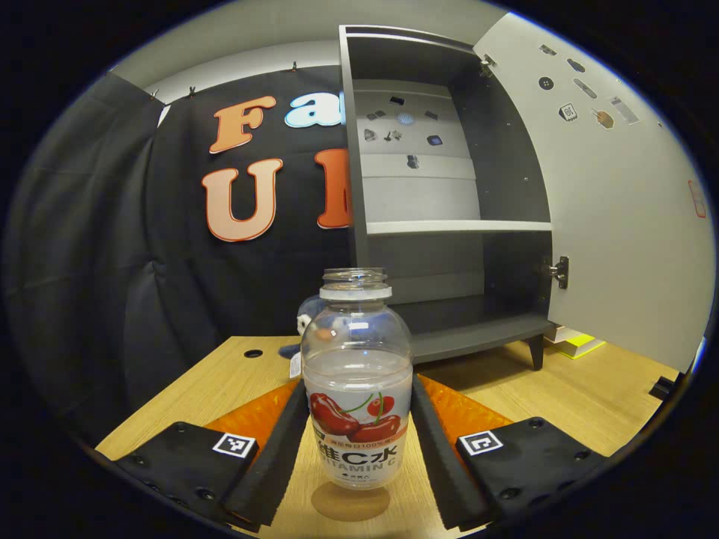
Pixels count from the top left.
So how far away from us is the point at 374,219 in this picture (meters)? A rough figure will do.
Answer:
0.59 meters.
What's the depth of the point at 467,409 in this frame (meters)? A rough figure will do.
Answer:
0.09 meters.
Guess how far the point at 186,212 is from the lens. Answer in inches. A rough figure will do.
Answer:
29 inches.
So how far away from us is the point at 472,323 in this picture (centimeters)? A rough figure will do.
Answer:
42 centimeters.
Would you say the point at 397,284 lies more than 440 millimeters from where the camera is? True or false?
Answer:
True.
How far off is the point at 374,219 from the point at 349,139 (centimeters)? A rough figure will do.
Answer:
31 centimeters.
